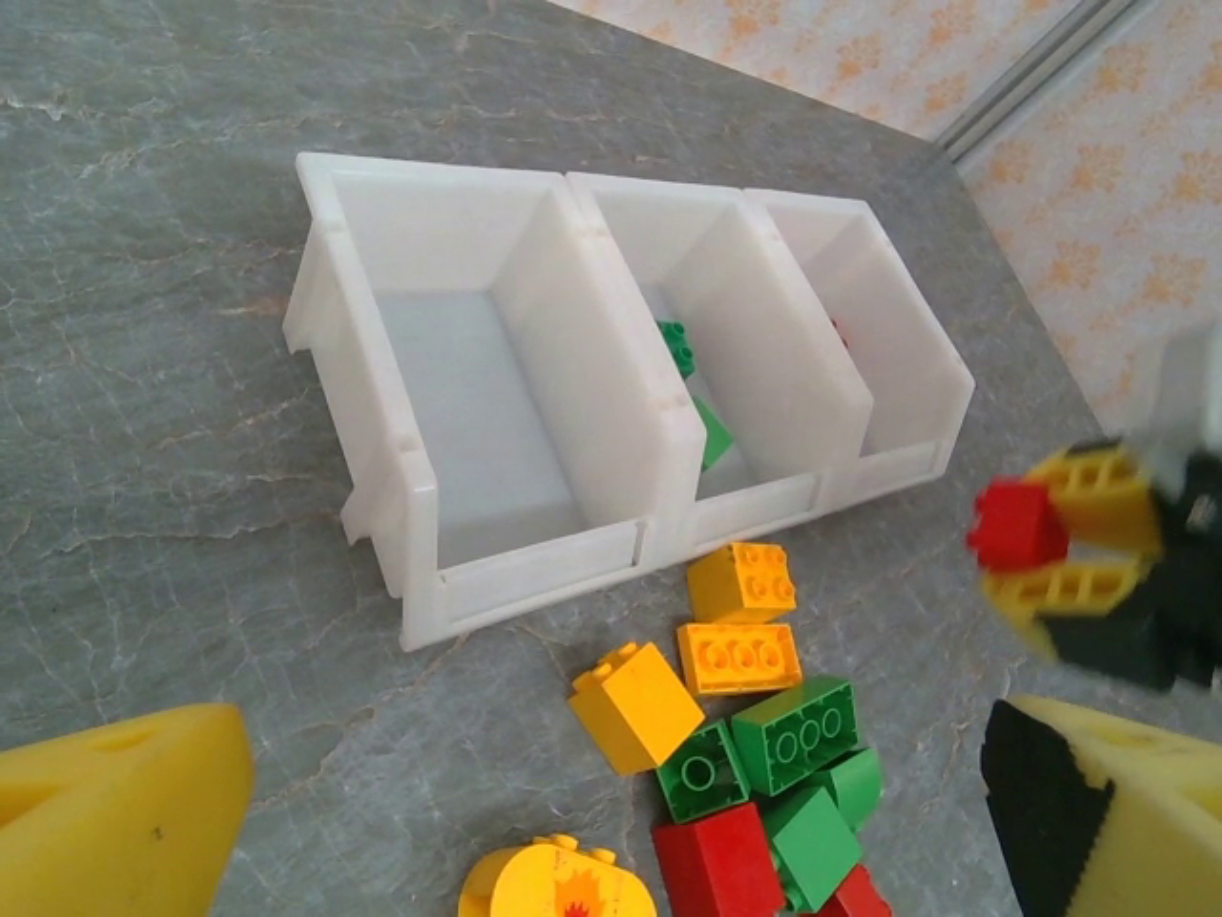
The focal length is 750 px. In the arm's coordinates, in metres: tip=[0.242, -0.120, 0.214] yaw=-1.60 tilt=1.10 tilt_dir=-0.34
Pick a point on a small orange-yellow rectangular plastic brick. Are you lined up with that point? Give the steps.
Small orange-yellow rectangular plastic brick: pixel (634, 705)
Going straight down, the gripper lands at: (294, 854)
Error right in the image ≈ 0.110 m
Error up in the image ≈ 0.054 m
Image right, in the arm's axes = (cos(yaw), sin(yaw)) = (cos(-1.60), sin(-1.60)) = (-0.029, -1.000)
Image up, in the arm's axes = (-sin(yaw), cos(yaw)) = (1.000, -0.029)
Move = error right × image right + error up × image up = 0.110 × (-0.029, -1.000) + 0.054 × (1.000, -0.029) = (0.051, -0.112) m
New position = tip + move = (0.242, -0.120) + (0.051, -0.112) = (0.293, -0.232) m
Distance to move = √(0.051² + (-0.112)²) = 0.123 m
Lined up (within 0.02 m)? 0.123 ≥ 0.02, so no
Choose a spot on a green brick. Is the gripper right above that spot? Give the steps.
Green brick: pixel (816, 851)
Going straight down, the gripper lands at: (294, 854)
Error right in the image ≈ 0.196 m
Error up in the image ≈ 0.007 m
Image right, in the arm's axes = (cos(yaw), sin(yaw)) = (cos(-1.60), sin(-1.60)) = (-0.029, -1.000)
Image up, in the arm's axes = (-sin(yaw), cos(yaw)) = (1.000, -0.029)
Move = error right × image right + error up × image up = 0.196 × (-0.029, -1.000) + 0.007 × (1.000, -0.029) = (0.001, -0.196) m
New position = tip + move = (0.242, -0.120) + (0.001, -0.196) = (0.243, -0.316) m
Distance to move = √(0.001² + (-0.196)²) = 0.196 m
Lined up (within 0.02 m)? 0.196 ≥ 0.02, so no
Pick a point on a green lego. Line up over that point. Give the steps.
Green lego: pixel (701, 778)
Going straight down, the gripper lands at: (294, 854)
Error right in the image ≈ 0.151 m
Error up in the image ≈ 0.033 m
Image right, in the arm's axes = (cos(yaw), sin(yaw)) = (cos(-1.60), sin(-1.60)) = (-0.029, -1.000)
Image up, in the arm's axes = (-sin(yaw), cos(yaw)) = (1.000, -0.029)
Move = error right × image right + error up × image up = 0.151 × (-0.029, -1.000) + 0.033 × (1.000, -0.029) = (0.029, -0.152) m
New position = tip + move = (0.242, -0.120) + (0.029, -0.152) = (0.271, -0.272) m
Distance to move = √(0.029² + (-0.152)²) = 0.155 m
Lined up already (within 0.02 m)? 0.155 ≥ 0.02, so no
